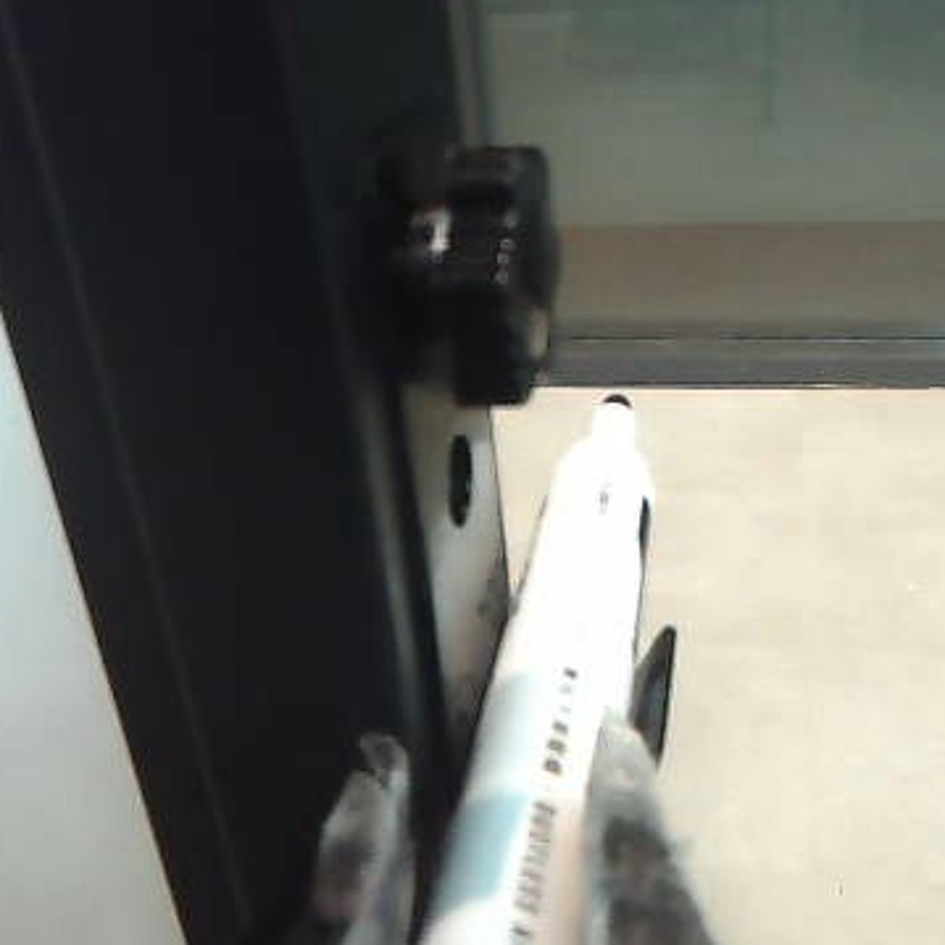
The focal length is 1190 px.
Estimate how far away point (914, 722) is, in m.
1.242
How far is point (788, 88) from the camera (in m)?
1.716
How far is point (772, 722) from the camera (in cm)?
125.4
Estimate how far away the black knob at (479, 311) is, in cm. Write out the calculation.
Physical size ≈ 2.1 cm
Edge pixels: (479, 148), (479, 404)
Size in the image = 404 - 148 = 256 px
Depth = focal length * physical size / size in the image = 1190 * 2.1 / 256 = 9.8 cm
